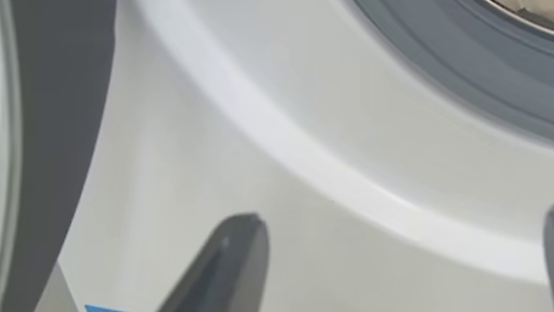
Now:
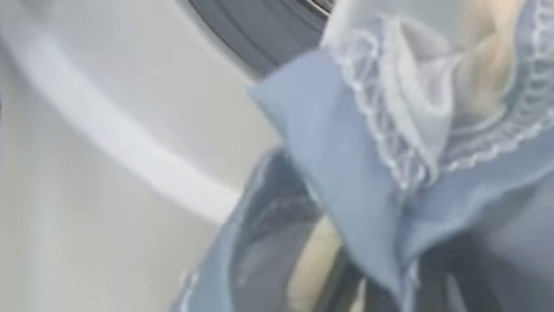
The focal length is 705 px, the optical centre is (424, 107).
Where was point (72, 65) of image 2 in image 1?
[193, 12]
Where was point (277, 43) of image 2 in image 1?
[409, 5]
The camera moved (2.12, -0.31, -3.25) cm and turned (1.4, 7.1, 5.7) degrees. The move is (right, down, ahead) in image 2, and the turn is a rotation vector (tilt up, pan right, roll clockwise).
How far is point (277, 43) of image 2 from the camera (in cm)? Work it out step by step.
Match in image 1: (409, 5)
Lens distortion: small
Without the rotation = (409, 5) rotated by (-1.4, -7.1, -5.7) degrees = (312, 28)
Parallax in x = 312 - 277 = 35 px
Pixels from centre = 312 - 424 = -112 px
Depth = (focal length * move right - pixels from centre * move ahead) / parallax = (705 * 2.12 - (-112) * (-3.25)) / 35 = (1494.6 - 364) / 35 = 1130.6 / 35 = 32.3 cm
